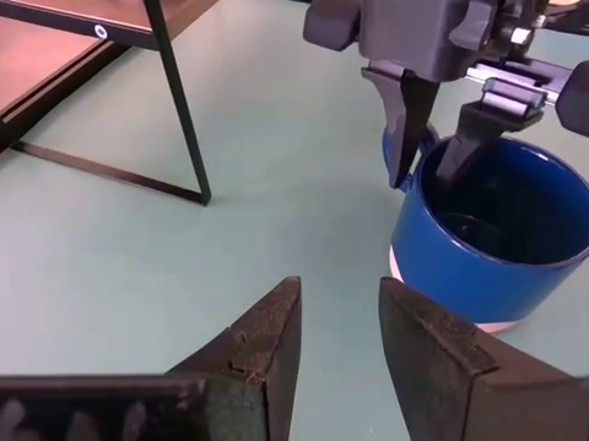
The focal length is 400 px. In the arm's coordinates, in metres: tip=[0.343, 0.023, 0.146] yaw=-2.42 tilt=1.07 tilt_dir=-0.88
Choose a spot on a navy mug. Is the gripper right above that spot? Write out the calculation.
Navy mug: pixel (493, 238)
Going straight down, the gripper lands at: (310, 435)
Error right in the image ≈ 0.119 m
Error up in the image ≈ 0.110 m
Image right, in the arm's axes = (cos(yaw), sin(yaw)) = (cos(-2.42), sin(-2.42)) = (-0.751, -0.661)
Image up, in the arm's axes = (-sin(yaw), cos(yaw)) = (0.661, -0.751)
Move = error right × image right + error up × image up = 0.119 × (-0.751, -0.661) + 0.110 × (0.661, -0.751) = (-0.017, -0.161) m
New position = tip + move = (0.343, 0.023) + (-0.017, -0.161) = (0.326, -0.138) m
Length of the move = √((-0.017)² + (-0.161)²) = 0.162 m
Lined up (within 0.02 m)? 0.162 ≥ 0.02, so no
